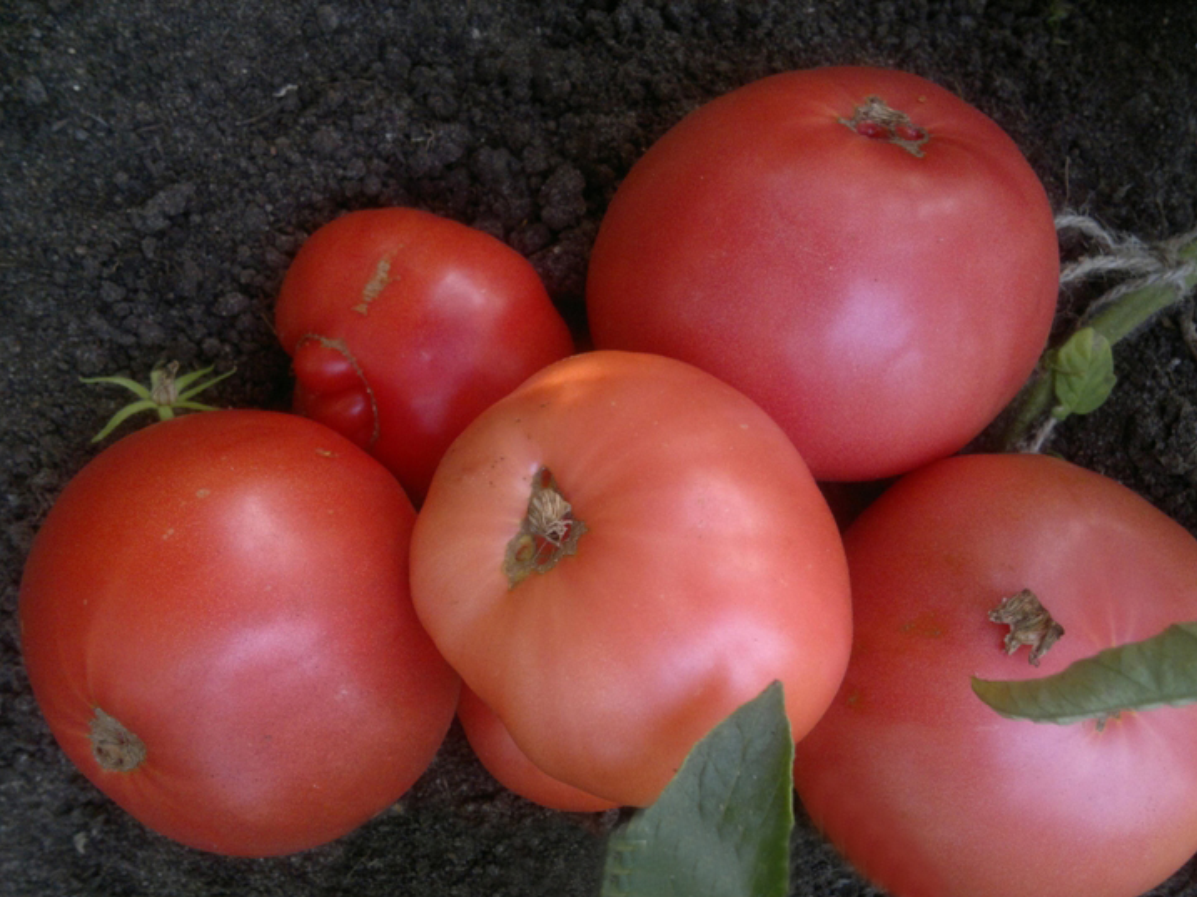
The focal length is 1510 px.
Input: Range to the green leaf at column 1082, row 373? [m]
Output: The green leaf at column 1082, row 373 appears at a camera distance of 0.328 meters.
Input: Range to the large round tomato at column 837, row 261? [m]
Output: The large round tomato at column 837, row 261 appears at a camera distance of 0.290 meters.
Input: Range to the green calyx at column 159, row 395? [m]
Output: The green calyx at column 159, row 395 appears at a camera distance of 0.316 meters.
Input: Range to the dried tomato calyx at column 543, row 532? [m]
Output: The dried tomato calyx at column 543, row 532 appears at a camera distance of 0.264 meters.
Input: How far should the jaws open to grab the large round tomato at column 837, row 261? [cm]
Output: Edge to edge, the large round tomato at column 837, row 261 spans 9.0 centimeters.
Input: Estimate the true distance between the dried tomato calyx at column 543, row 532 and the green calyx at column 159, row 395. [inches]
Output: Measured in 3D, the distance from the dried tomato calyx at column 543, row 532 to the green calyx at column 159, row 395 is 4.0 inches.
